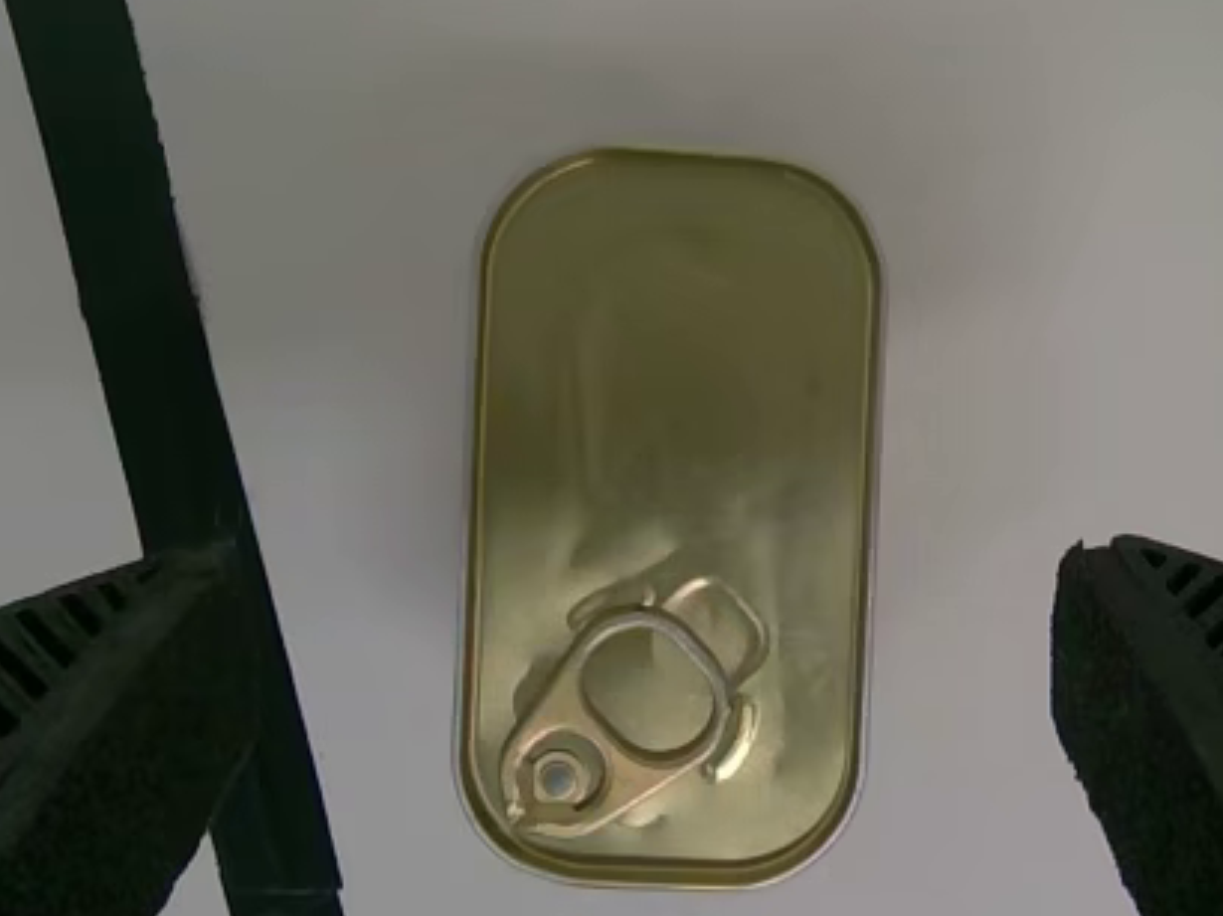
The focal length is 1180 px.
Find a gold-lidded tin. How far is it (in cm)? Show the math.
Pixel: (681, 383)
Endpoints: (653, 883), (684, 153)
Size in the image = √((684 − 653)² + (883 − 153)²) = 731 px
Actual size ≈ 10.1 cm
Depth = focal length × actual size ÷ size in the image = 1180 × 10.1 ÷ 731 = 16.3 cm
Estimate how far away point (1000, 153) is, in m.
0.213
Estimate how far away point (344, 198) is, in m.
0.204
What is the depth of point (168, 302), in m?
0.202
